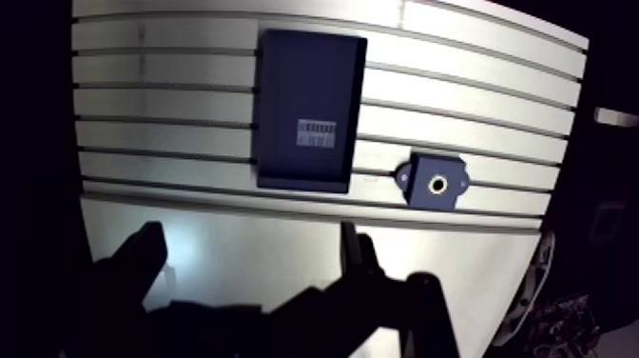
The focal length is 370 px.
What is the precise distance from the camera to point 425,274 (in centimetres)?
11.9

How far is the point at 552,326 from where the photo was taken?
5.878 ft

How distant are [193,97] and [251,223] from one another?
200 millimetres

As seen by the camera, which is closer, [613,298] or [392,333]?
[392,333]

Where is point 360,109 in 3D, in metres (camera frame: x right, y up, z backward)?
(0.060, 0.107, -0.480)

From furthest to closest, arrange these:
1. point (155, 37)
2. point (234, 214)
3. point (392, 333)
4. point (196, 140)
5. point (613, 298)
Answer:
point (613, 298)
point (392, 333)
point (234, 214)
point (196, 140)
point (155, 37)

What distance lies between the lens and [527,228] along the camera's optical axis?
0.571 meters

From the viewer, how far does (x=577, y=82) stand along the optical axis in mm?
469

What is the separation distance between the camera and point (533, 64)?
0.459 metres

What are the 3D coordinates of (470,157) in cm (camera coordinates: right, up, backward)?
(23.2, 4.7, -51.4)

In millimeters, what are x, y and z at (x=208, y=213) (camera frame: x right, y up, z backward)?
(-158, -37, -523)

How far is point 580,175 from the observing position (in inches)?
61.94

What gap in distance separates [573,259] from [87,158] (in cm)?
238.8

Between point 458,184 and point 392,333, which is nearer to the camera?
point 458,184

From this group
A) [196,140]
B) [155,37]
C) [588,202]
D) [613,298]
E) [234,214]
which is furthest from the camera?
[613,298]

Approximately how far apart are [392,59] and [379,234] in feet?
0.847

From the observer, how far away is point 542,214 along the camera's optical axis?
1.853ft

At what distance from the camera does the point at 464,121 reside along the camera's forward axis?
490mm

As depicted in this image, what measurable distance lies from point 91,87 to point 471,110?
0.558 meters

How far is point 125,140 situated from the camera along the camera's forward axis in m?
0.483

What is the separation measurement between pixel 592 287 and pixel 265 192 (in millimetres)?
2509

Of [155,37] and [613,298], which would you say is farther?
[613,298]

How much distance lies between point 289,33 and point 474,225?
0.413m
